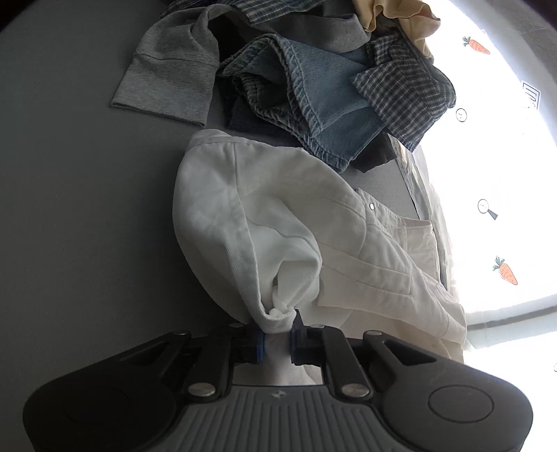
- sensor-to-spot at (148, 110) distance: 18.4 cm
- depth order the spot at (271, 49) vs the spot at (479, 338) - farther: The spot at (479, 338)
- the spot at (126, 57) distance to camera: 18.1 cm
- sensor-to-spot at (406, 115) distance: 27.0 cm
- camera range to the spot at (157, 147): 18.8 cm
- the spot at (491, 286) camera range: 39.2 cm
